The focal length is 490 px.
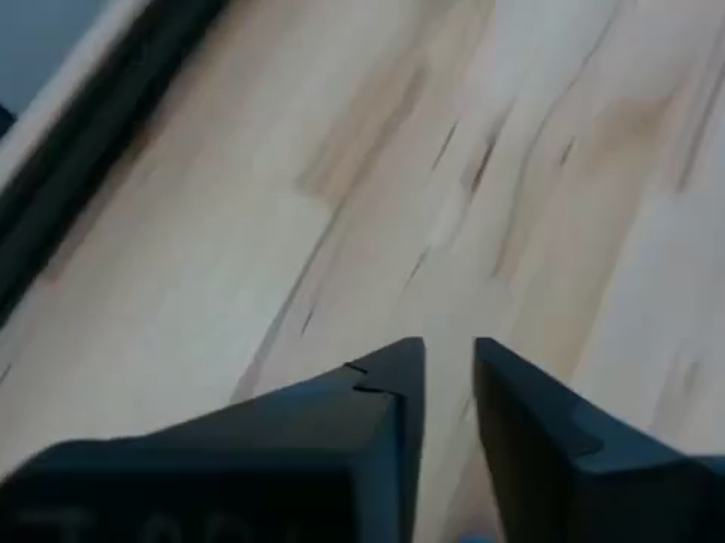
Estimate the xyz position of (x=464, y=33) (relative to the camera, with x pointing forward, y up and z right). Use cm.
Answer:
(25.2, 12.4, 5.3)

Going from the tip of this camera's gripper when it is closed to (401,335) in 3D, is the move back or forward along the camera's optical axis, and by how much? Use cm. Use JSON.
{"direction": "forward", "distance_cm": 11.0}

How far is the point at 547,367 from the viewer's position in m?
0.218

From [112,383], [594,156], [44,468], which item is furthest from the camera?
[594,156]

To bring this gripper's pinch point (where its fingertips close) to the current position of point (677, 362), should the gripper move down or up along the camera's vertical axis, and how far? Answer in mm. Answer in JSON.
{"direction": "down", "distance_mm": 24}

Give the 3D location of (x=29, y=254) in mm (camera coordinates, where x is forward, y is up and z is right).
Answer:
(212, 7, -136)

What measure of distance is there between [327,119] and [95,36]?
0.358 feet

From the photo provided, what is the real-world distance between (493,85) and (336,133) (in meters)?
0.085

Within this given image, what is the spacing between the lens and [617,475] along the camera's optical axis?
0.045 meters

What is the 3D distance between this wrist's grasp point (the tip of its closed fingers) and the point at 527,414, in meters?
0.040

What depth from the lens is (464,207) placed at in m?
0.232

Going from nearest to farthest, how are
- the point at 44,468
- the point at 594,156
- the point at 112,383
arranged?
the point at 44,468 → the point at 112,383 → the point at 594,156

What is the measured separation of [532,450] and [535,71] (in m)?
0.234

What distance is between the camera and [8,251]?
0.208m

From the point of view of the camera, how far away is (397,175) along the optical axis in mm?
234

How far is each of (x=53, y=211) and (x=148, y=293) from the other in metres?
0.050

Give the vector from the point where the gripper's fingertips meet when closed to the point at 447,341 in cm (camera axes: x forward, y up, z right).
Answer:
(11.1, -1.2, 1.9)

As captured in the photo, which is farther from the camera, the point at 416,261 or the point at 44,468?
the point at 416,261

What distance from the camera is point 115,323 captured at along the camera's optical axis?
0.703ft

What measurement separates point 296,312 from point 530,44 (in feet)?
0.607

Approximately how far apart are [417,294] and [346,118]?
0.303ft

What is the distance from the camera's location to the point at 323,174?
0.762 ft

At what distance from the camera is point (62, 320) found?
0.214m

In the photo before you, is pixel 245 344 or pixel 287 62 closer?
pixel 245 344

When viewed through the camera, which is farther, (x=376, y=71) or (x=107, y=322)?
(x=376, y=71)

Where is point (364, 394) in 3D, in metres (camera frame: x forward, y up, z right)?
(0.073, -0.018, 0.000)

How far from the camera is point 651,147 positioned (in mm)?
244
